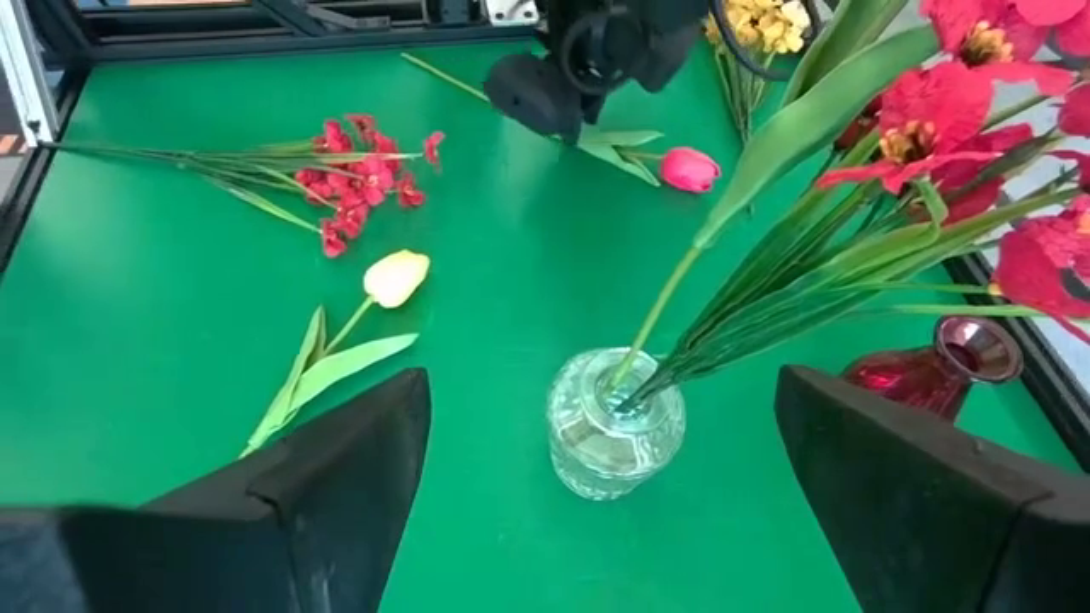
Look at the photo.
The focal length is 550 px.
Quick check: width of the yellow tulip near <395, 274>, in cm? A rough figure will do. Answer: Looks like 3 cm.
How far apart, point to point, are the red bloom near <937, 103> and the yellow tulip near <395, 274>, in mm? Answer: Roughly 342 mm in a straight line.
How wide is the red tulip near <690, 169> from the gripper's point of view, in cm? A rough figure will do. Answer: Something like 4 cm.
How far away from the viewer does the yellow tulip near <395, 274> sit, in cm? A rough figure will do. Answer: That's 40 cm.
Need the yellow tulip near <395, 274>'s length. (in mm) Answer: 47 mm.
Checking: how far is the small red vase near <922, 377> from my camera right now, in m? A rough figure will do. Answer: The depth is 0.31 m.
